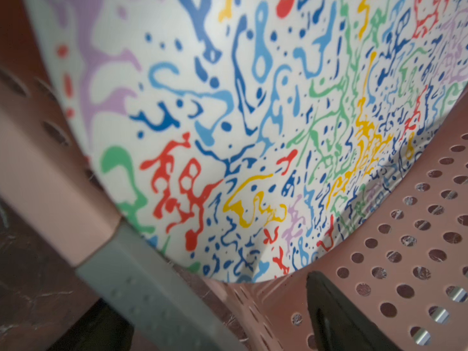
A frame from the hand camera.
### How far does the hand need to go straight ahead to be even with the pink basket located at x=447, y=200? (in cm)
The approach-axis offset between the TCP and the pink basket located at x=447, y=200 is 6.3 cm.

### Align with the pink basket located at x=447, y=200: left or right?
Compared with the jaws, the pink basket located at x=447, y=200 is off to the right.

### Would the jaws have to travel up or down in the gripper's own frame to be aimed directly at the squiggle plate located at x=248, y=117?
To aim directly at the squiggle plate located at x=248, y=117, the end effector must shift, in its own frame, up.

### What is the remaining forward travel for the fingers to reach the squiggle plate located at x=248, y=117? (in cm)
Only counting the approach direction, the squiggle plate located at x=248, y=117 is forward of the fingertip plane by 1.1 cm.

